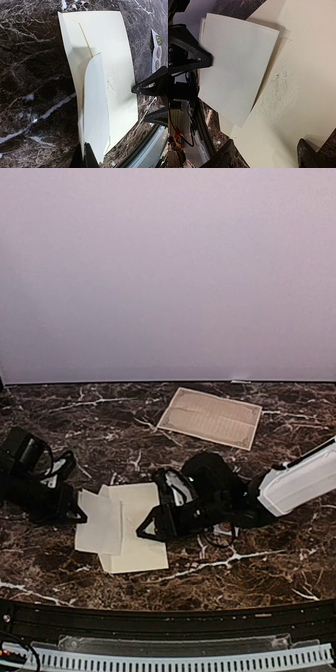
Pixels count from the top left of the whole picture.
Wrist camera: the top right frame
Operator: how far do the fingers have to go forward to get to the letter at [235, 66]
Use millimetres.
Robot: 72
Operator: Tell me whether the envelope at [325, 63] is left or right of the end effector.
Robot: right
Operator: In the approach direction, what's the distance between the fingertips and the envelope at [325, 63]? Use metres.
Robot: 0.027
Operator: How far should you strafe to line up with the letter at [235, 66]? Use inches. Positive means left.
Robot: +1.4
